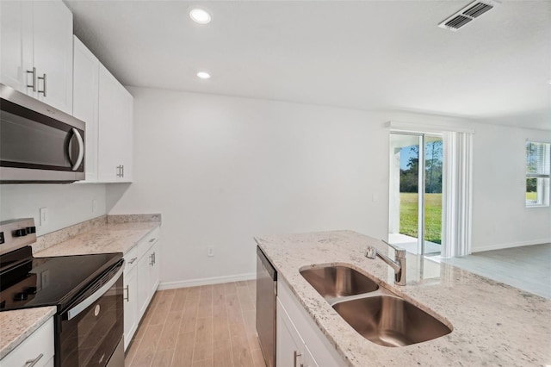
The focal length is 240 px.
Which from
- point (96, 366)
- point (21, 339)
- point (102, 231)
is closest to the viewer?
point (21, 339)

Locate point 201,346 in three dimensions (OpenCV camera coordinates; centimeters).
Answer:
(-63, 139, 202)

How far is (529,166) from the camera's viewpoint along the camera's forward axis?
534cm

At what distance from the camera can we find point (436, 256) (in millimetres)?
4660

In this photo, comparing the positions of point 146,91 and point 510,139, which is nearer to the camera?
point 146,91

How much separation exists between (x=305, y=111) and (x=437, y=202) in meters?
3.24

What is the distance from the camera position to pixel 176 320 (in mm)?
2373

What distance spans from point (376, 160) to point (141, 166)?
3.59 metres

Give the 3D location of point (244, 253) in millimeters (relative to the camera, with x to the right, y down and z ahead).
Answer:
(-436, 1001, 3381)

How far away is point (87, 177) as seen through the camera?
70.7 inches

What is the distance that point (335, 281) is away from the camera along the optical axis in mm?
1521

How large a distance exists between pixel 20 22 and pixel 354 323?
2.18m

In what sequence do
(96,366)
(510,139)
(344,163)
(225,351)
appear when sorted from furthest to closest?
1. (510,139)
2. (344,163)
3. (225,351)
4. (96,366)

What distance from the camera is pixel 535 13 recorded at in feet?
5.38

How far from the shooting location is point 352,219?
396cm

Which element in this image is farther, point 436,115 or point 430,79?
point 436,115

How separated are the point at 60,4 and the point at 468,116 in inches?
225

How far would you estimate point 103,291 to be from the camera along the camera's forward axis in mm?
1323

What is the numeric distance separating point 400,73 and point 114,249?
3.20 m

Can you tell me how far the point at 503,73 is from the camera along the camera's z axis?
8.48 ft

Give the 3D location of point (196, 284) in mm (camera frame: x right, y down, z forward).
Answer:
(-1056, 1356, 3178)

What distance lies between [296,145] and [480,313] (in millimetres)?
2970
